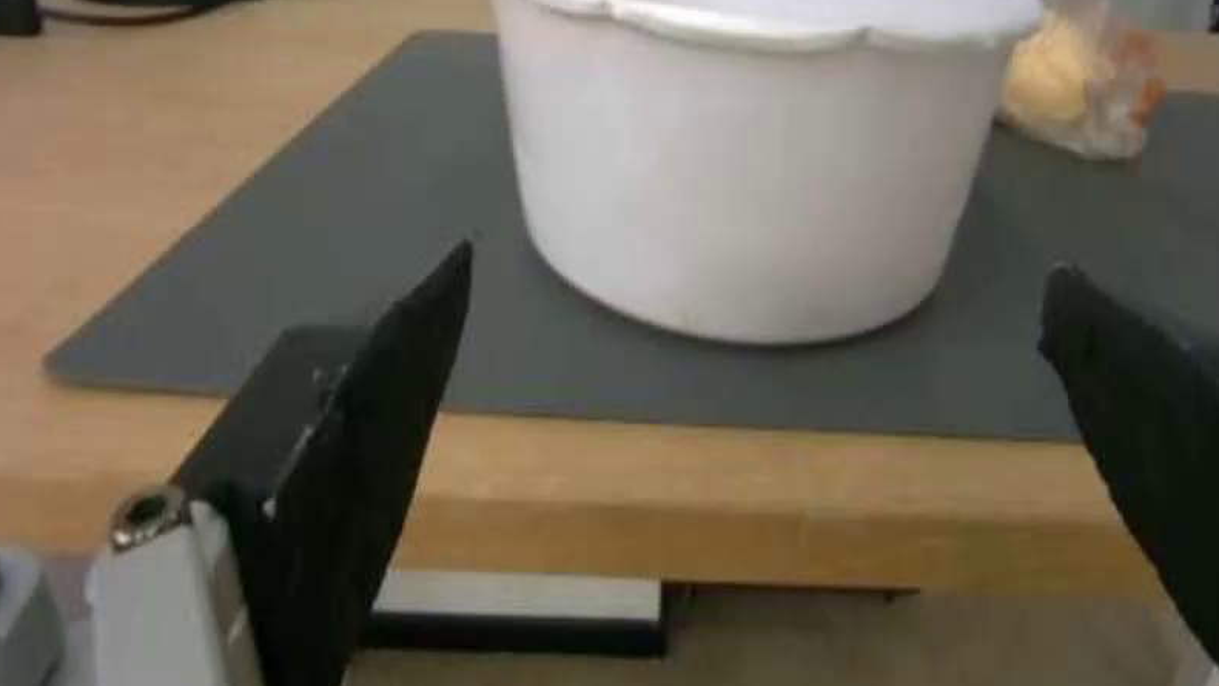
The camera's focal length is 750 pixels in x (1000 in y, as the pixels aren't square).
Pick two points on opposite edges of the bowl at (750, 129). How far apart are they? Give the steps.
Real size ≈ 17.9 cm
Edge pixels: (506, 97), (979, 160)
Size in pixels = √((979 - 506)² + (160 - 97)²) = 477 px
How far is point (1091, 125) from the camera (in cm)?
45.4
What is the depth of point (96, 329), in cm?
26.3
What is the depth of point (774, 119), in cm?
23.7
